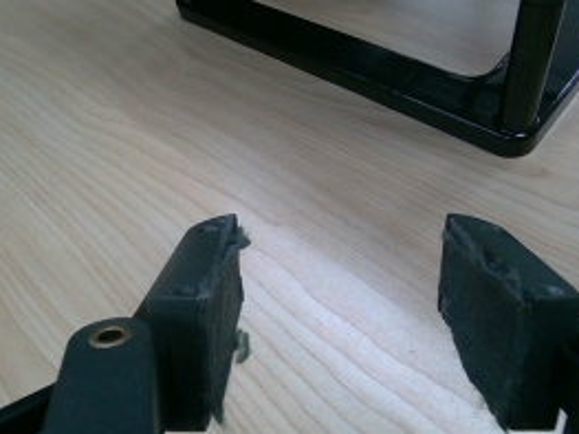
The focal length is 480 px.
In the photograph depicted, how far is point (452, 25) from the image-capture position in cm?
28.9

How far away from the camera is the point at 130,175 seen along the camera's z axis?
0.908 ft

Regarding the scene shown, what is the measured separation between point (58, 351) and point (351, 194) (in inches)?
6.15

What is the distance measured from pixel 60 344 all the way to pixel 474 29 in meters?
0.282

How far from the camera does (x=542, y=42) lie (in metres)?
0.182

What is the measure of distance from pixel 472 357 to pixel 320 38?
0.246 metres

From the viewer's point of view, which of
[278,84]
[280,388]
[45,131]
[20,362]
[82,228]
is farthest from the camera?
[45,131]

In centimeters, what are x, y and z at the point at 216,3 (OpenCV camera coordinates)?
(-5.0, -14.9, 33.7)

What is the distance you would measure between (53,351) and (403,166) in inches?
7.43

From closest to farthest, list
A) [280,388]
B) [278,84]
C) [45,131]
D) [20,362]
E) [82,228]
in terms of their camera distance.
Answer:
[280,388] → [20,362] → [82,228] → [278,84] → [45,131]

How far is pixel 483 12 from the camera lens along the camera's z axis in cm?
29.0

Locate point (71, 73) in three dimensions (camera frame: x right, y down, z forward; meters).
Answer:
(-0.156, -0.103, 0.348)

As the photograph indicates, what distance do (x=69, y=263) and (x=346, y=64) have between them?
18.5 cm

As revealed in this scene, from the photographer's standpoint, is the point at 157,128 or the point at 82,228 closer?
the point at 82,228

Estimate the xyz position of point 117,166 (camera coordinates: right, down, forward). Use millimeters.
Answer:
(-100, -30, 283)

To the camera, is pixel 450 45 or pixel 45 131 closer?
pixel 450 45

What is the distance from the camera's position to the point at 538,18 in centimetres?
17.5

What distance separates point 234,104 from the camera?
11.47 inches

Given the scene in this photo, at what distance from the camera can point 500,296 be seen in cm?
7.5

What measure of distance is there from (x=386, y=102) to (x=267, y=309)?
13.1cm

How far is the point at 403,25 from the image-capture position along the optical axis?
0.980 ft

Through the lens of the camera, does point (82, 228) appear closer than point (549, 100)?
No

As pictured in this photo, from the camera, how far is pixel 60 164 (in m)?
0.296
